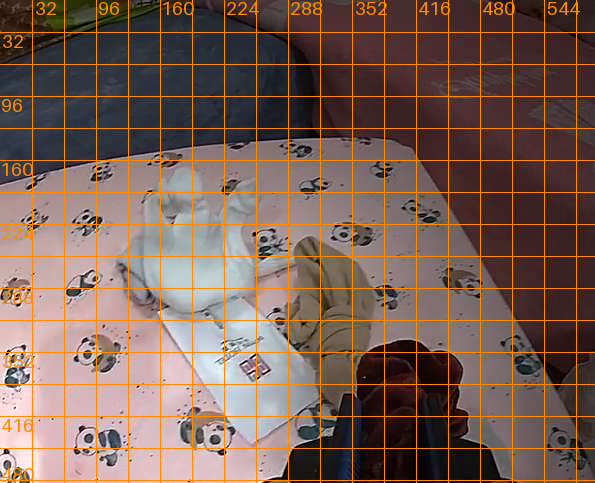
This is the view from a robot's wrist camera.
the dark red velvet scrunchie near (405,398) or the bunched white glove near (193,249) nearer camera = The dark red velvet scrunchie.
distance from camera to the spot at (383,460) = 0.106 m.
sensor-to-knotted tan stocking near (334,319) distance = 0.266 m.
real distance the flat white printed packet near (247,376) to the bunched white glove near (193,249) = 0.089 m.
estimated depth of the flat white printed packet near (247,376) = 0.269 m.
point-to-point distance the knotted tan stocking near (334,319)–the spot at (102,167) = 0.319 m.
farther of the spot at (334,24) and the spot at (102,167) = The spot at (334,24).
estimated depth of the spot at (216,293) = 0.284 m.
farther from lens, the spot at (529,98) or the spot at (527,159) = The spot at (529,98).
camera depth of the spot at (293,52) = 0.717 m.
